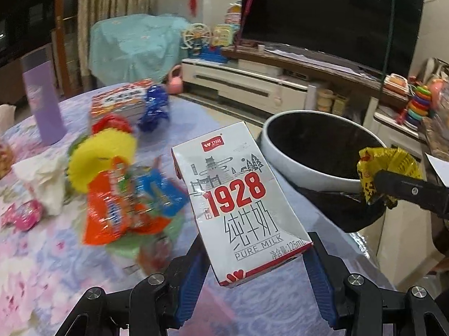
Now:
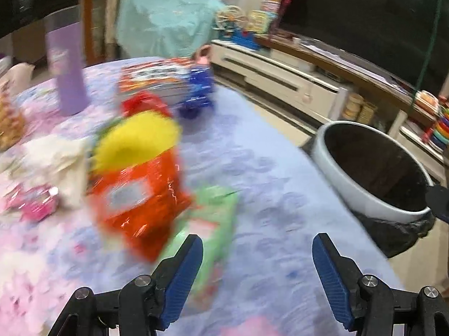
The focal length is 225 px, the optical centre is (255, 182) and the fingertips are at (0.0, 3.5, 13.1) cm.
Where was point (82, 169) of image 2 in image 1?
[60, 183]
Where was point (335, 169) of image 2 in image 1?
[280, 153]
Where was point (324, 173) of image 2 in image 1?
[269, 159]
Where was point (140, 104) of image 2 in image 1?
[106, 124]
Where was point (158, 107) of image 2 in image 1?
[120, 124]
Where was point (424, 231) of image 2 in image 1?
[391, 202]
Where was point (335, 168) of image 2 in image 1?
[280, 152]
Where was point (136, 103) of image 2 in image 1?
[103, 124]
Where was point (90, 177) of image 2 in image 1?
[67, 188]
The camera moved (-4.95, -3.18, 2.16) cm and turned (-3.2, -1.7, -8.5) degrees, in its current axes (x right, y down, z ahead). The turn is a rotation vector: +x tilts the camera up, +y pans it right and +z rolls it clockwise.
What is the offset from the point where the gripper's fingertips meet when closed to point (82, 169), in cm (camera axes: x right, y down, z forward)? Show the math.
Match in image 1: (60, 183)
Lens distortion: too large to triangulate
Depth by eye ≈ 17.9 cm
Right of the camera ≈ -17.7 cm
Down from the camera ≈ -1.3 cm
From the fingertips = (right, down, depth) − fingertips = (-17.7, -1.3, 17.9) − (0.0, 3.5, 13.1) = (-17.7, -4.8, 4.8) cm
Is that point where the fingertips would close? no
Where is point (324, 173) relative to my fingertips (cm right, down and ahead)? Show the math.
Match in image 1: (269, 159)
Lens distortion: small
Corrected for the turn = (269, 159) rotated by (3.2, 1.7, 8.5) degrees = (280, 149)
Parallax in x = 280 − 324 = -44 px
Pixels from centre = 280 − 255 = 25 px
Depth = (focal length × move right − pixels from centre × move ahead) / parallax = (225 × (-4.95) − 25 × 2.16) / (-44) = (-1113.75 − 54) / (-44) = -1167.75 / (-44) = 26.5 cm
Right of the camera ≈ 8.4 cm
Down from the camera ≈ -1.1 cm
From the fingertips = (right, down, depth) − fingertips = (8.4, -1.1, 26.5) − (0.0, 3.5, 13.1) = (8.4, -4.6, 13.4) cm
Is that point where the fingertips would close? no
